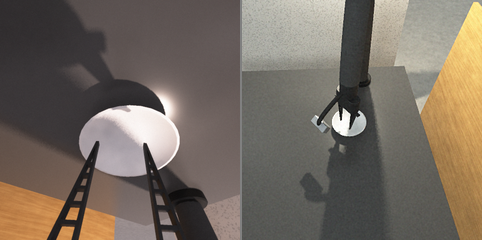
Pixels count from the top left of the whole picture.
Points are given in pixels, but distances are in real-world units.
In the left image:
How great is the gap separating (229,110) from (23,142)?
31.5cm

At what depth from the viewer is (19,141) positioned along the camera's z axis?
0.19m

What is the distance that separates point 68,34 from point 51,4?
0.074ft

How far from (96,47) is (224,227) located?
0.63 m

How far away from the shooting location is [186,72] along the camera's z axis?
12.8 centimetres

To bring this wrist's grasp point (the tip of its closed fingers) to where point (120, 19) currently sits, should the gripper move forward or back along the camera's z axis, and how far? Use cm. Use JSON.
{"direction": "back", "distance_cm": 1.9}

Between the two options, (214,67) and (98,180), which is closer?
(214,67)

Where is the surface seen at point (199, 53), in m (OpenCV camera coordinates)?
(0.082, -0.068, 0.118)

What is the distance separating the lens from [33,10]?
103 mm

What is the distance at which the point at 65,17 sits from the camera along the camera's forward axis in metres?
0.10

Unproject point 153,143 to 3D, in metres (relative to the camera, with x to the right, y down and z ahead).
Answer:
(0.052, 0.037, 0.179)

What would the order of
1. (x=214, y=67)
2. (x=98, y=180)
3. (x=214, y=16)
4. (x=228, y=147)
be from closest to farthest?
(x=214, y=16) < (x=214, y=67) < (x=228, y=147) < (x=98, y=180)

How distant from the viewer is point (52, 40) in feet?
0.38

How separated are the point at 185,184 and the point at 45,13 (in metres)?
0.35

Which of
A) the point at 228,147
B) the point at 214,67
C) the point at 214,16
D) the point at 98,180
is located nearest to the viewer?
the point at 214,16

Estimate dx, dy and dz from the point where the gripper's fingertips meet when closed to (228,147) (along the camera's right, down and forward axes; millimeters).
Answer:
(178, 20, 67)

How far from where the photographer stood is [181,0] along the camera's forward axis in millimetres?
97

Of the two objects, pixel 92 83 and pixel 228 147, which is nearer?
pixel 92 83

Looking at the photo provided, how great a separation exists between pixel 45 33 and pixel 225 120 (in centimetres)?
24.0

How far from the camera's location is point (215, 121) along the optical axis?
164mm

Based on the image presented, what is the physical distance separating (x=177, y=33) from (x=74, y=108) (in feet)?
0.47

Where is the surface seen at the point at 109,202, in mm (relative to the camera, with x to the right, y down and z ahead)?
(-28, 230, 320)

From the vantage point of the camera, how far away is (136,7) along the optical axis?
0.10m

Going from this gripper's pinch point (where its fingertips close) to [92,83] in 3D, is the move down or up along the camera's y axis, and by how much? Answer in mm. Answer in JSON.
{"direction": "up", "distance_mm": 69}

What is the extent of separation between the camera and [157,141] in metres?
0.17

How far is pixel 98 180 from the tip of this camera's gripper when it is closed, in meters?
0.18
